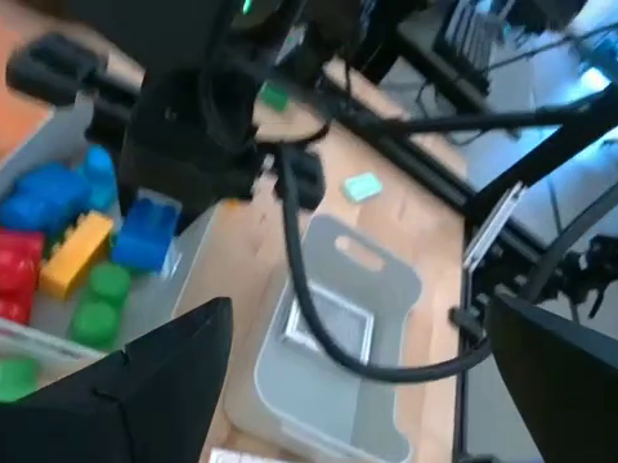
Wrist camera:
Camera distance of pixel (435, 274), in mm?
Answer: 573 millimeters
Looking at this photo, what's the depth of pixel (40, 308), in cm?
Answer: 29.9 centimeters
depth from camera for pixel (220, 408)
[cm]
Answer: 33.0 centimeters
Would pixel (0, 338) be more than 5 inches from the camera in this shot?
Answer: yes
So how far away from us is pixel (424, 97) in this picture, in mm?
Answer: 906 millimeters
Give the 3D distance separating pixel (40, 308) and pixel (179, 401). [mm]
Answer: 280 millimeters
